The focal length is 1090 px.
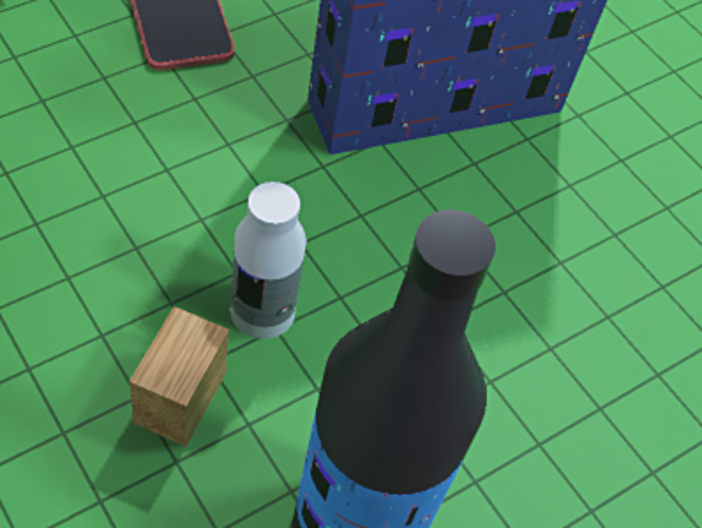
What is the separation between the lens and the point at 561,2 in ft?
2.503

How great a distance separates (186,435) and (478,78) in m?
0.338

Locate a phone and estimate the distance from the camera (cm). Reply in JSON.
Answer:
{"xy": [175, 2], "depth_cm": 88.0}

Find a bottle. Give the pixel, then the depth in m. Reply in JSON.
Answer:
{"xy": [267, 262], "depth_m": 0.652}

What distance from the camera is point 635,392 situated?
73.6 cm

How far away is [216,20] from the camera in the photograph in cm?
87.4

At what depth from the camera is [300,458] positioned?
0.679 metres

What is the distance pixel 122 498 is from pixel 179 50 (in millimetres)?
369

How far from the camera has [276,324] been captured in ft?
2.333

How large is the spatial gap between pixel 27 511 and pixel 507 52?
450mm

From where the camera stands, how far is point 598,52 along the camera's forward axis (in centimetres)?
91.6

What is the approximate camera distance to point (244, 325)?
2.352 feet

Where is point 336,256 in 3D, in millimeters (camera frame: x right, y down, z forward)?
(-11, -5, 768)

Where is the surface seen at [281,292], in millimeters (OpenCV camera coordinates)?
(-44, 18, 680)

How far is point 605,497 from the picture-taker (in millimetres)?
690
